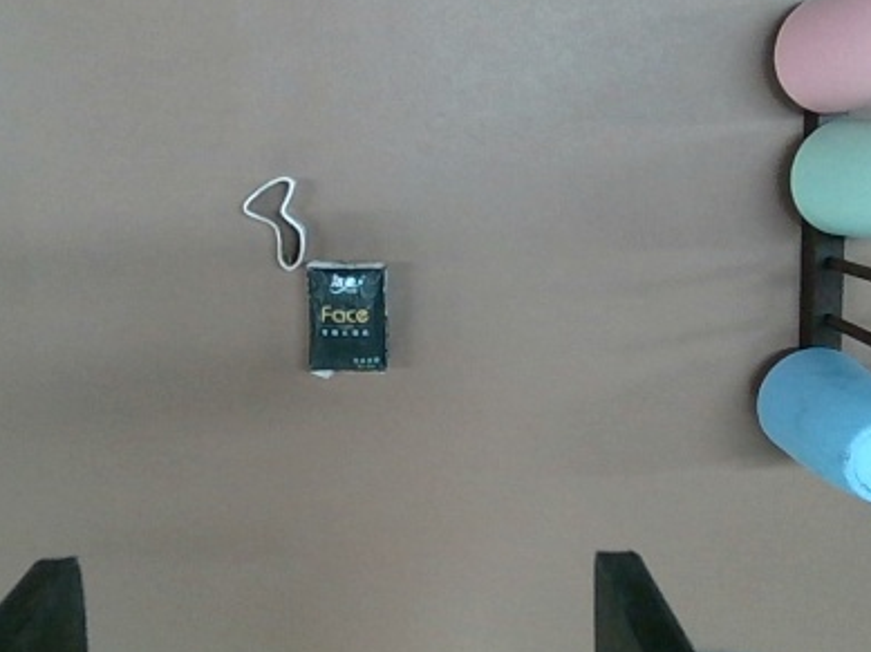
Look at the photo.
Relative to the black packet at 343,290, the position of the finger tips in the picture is lower.
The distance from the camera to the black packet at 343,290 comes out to 581 millimetres.
